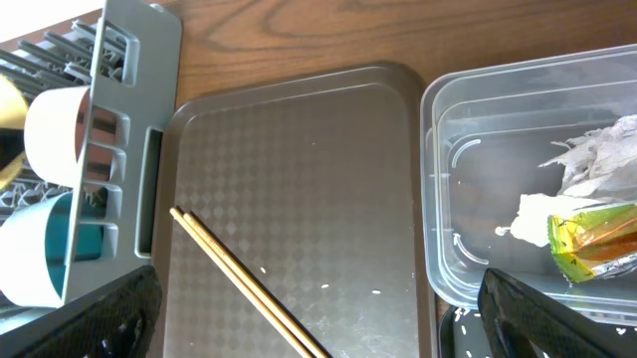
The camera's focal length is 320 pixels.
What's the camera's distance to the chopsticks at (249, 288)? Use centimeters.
~32.6 cm
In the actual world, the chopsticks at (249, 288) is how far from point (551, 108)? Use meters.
~0.305 m
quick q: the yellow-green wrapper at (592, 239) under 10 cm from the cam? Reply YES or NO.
NO
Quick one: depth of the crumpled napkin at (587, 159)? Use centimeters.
~22.2 cm
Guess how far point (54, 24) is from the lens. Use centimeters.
~54.3 cm
